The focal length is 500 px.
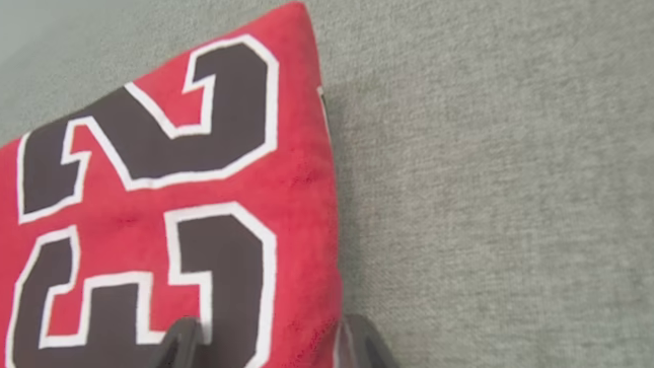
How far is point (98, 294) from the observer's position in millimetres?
111

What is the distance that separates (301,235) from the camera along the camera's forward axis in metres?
0.104

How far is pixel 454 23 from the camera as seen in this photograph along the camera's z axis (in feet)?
0.523

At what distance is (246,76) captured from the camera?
0.126m

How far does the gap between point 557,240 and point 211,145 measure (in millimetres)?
77

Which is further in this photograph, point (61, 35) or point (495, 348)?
point (61, 35)

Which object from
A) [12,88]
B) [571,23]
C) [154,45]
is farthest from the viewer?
[12,88]

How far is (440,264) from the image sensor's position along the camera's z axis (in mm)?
114

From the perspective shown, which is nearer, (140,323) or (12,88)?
(140,323)

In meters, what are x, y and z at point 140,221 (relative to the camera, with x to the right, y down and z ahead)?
(-0.044, 0.008, 0.116)

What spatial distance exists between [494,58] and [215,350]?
104mm

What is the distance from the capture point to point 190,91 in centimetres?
12.8

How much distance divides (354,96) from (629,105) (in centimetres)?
6.9

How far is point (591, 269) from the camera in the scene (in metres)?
0.101

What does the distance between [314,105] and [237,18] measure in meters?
0.116

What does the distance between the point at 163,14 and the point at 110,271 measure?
192 millimetres

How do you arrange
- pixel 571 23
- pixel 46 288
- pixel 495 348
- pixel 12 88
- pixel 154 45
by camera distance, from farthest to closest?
pixel 12 88 > pixel 154 45 > pixel 571 23 > pixel 46 288 > pixel 495 348

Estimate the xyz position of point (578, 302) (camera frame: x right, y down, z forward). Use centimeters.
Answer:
(4.7, 2.3, 9.9)

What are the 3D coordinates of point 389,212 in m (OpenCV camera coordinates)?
(0.015, 0.007, 0.128)

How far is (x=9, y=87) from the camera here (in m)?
0.337

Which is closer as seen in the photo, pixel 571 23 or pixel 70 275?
pixel 70 275

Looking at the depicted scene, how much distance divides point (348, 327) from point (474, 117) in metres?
0.066

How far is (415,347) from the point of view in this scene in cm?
10.6
